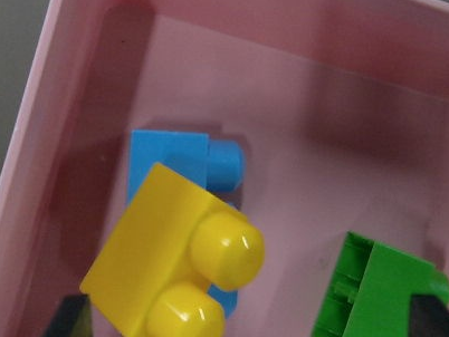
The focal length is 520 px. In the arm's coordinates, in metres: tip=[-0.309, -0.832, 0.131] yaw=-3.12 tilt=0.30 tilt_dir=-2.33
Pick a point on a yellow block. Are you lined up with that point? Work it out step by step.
Yellow block: pixel (178, 241)
Where the gripper would land: (229, 279)
Gap right in the image ≈ -0.018 m
Gap up in the image ≈ 0.013 m
Image right, in the arm's axes = (cos(yaw), sin(yaw)) = (cos(-3.12), sin(-3.12)) = (-1.000, -0.022)
Image up, in the arm's axes = (-sin(yaw), cos(yaw)) = (0.022, -1.000)
Move = gap right * image right + gap up * image up = -0.018 * (-1.000, -0.022) + 0.013 * (0.022, -1.000) = (0.018, -0.013) m
New position = tip + move = (-0.309, -0.832) + (0.018, -0.013) = (-0.291, -0.845) m
Distance to move = sqrt(0.018^2 + (-0.013)^2) = 0.022 m
Lined up (within 0.02 m)? 0.022 >= 0.02, so no
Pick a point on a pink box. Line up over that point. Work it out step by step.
Pink box: pixel (395, 116)
Where the gripper would land: (229, 279)
Gap right in the image ≈ 0.125 m
Gap up in the image ≈ 0.070 m
Image right, in the arm's axes = (cos(yaw), sin(yaw)) = (cos(-3.12), sin(-3.12)) = (-1.000, -0.022)
Image up, in the arm's axes = (-sin(yaw), cos(yaw)) = (0.022, -1.000)
Move = gap right * image right + gap up * image up = 0.125 * (-1.000, -0.022) + 0.070 * (0.022, -1.000) = (-0.123, -0.073) m
New position = tip + move = (-0.309, -0.832) + (-0.123, -0.073) = (-0.432, -0.905) m
Distance to move = sqrt((-0.123)^2 + (-0.073)^2) = 0.143 m
Lined up to begin with (within 0.02 m)? 0.143 >= 0.02, so no
